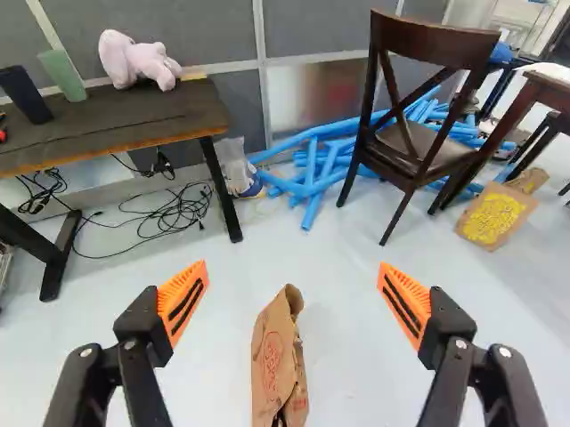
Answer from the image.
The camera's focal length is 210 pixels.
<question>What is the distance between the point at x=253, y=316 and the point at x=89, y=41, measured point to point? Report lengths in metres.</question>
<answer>1.386 m</answer>
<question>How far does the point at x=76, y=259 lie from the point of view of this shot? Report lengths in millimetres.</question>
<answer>1099 mm</answer>
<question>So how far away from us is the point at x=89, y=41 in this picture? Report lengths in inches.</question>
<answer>33.8 in</answer>
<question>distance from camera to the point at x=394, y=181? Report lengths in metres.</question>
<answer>0.955 m</answer>
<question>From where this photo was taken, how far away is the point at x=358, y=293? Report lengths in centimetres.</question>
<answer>100.3 cm</answer>
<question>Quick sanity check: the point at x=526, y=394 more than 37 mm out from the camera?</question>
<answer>yes</answer>
